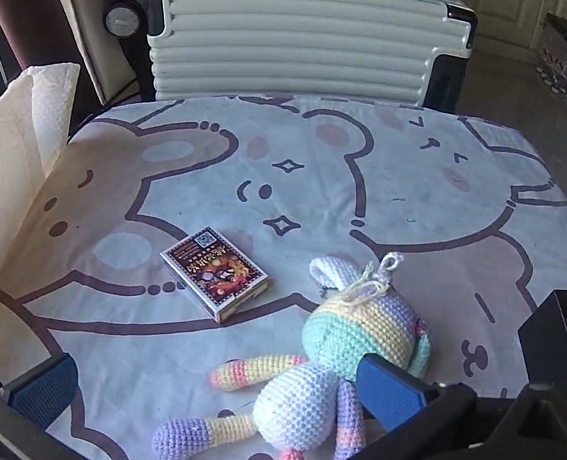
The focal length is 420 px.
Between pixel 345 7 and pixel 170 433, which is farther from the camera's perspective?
pixel 345 7

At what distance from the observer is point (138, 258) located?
394 mm

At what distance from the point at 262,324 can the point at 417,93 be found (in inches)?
19.05

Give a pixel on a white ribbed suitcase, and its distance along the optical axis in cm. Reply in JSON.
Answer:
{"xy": [303, 38], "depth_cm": 55.7}

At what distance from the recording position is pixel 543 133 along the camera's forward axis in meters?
1.01

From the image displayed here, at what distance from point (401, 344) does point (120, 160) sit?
39.5 centimetres

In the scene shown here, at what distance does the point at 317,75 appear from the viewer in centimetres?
60.1

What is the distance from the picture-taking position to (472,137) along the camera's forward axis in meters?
0.58

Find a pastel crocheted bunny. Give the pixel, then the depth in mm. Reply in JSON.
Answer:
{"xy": [331, 367], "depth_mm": 292}

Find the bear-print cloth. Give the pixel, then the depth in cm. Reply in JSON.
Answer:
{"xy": [331, 197], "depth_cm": 47.3}

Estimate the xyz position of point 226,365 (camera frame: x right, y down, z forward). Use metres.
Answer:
(-0.042, 0.105, 0.314)

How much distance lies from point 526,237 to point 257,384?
0.36m

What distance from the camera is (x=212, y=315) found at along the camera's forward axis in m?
0.36

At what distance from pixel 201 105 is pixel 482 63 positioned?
45.38 inches

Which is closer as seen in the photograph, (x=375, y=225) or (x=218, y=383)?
(x=218, y=383)

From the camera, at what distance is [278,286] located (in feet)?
1.27

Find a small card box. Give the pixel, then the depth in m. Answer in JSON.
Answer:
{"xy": [215, 279], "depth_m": 0.368}

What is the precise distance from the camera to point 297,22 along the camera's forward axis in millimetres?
537

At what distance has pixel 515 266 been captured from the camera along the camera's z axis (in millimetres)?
422

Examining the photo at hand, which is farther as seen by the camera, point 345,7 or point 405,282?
point 345,7

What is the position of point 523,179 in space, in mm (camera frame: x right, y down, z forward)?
(345, -71, 530)
